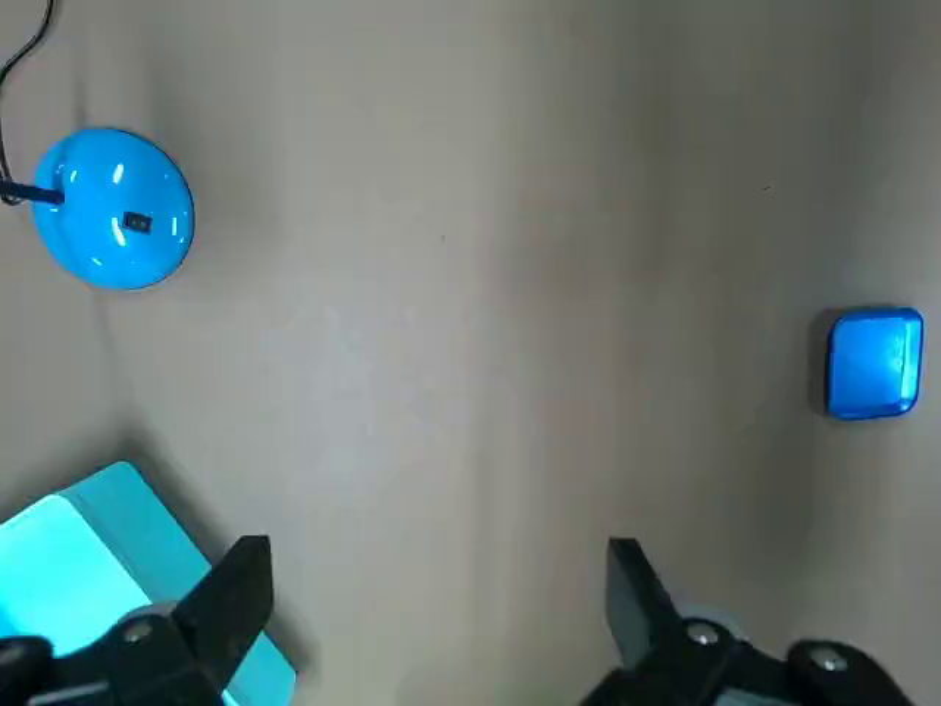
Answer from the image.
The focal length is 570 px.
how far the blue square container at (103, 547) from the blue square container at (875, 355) 28.5 inches
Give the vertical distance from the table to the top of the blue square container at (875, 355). 1.1 inches
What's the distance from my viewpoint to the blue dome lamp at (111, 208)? 19.5 inches
